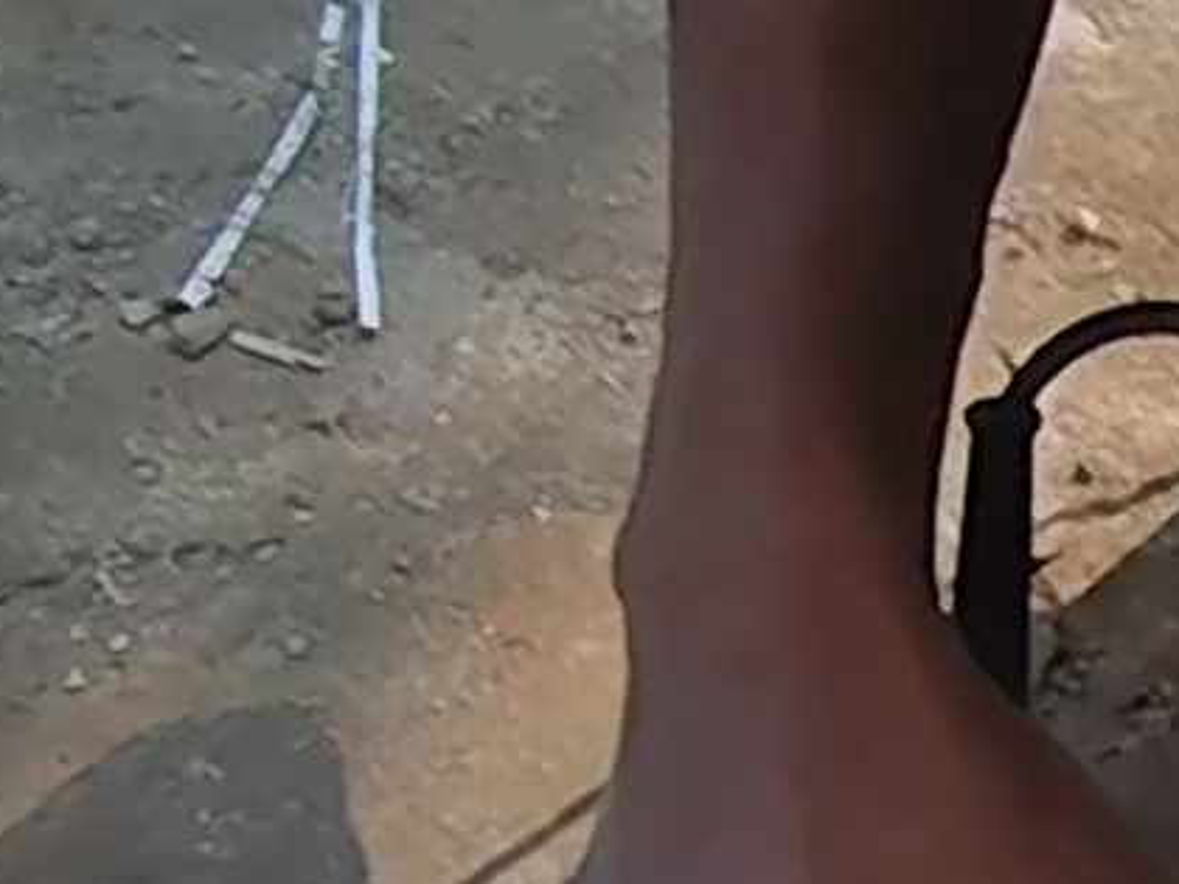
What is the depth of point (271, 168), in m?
0.757
